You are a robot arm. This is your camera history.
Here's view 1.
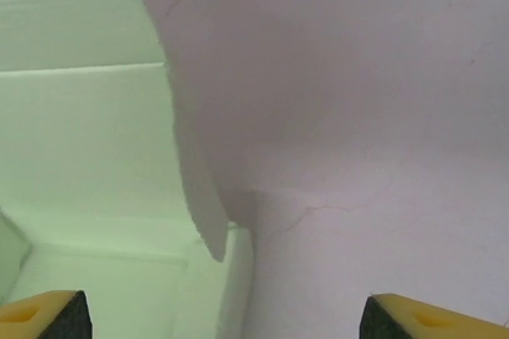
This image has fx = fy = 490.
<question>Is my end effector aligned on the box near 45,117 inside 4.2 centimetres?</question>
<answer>nope</answer>
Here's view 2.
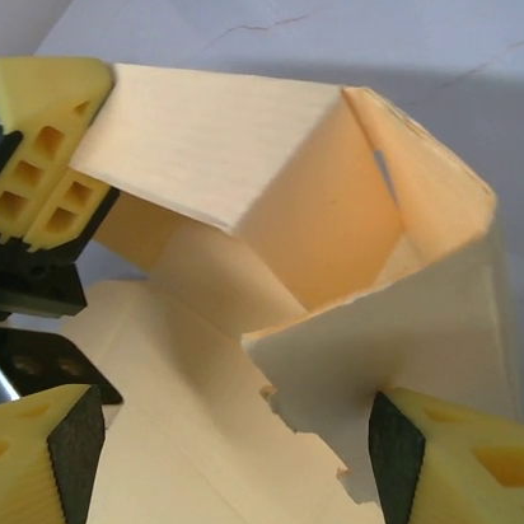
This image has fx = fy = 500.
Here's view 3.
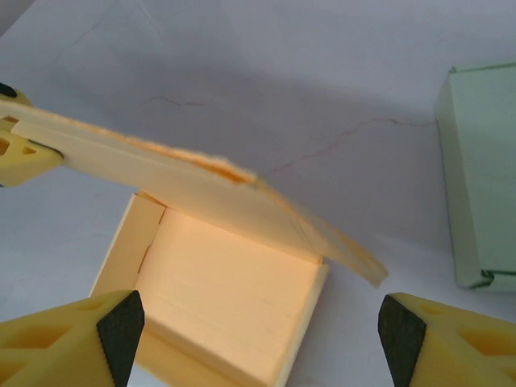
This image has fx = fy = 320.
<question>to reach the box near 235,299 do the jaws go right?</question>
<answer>nope</answer>
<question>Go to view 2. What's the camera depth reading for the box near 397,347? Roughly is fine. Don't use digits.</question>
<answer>nine centimetres</answer>
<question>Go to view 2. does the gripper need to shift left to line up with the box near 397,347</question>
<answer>nope</answer>
